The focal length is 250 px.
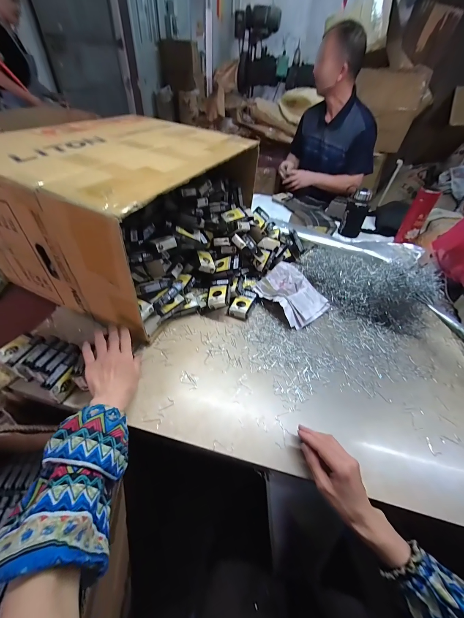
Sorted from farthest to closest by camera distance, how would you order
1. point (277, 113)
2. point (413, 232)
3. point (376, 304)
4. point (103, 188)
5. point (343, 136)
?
point (277, 113)
point (343, 136)
point (413, 232)
point (376, 304)
point (103, 188)

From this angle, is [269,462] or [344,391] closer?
[269,462]

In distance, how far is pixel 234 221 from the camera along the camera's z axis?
0.721 meters

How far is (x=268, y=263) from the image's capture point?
0.740m

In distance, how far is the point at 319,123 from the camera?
48.67 inches

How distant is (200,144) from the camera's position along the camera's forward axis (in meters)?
0.659

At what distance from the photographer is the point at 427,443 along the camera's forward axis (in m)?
0.454

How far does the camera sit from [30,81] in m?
1.894

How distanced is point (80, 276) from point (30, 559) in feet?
1.363

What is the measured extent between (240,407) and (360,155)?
1274mm

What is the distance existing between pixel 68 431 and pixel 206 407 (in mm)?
223

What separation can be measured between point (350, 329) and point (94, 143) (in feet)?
2.466

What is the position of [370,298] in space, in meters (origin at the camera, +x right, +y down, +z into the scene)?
(0.357, -0.027, 0.648)

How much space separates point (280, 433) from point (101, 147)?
699 mm

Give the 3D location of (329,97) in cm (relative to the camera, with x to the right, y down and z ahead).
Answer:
(44.4, -96.1, 113.7)

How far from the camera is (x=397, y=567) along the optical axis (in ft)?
1.028

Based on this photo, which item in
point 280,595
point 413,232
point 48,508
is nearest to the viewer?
point 48,508

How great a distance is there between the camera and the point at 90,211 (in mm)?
371

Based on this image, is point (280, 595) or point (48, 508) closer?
point (48, 508)

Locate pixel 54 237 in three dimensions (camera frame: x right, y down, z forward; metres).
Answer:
(-0.317, -0.129, 0.447)

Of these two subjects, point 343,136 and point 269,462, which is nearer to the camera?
point 269,462

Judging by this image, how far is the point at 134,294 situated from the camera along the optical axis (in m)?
0.457

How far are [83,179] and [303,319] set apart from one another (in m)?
0.541
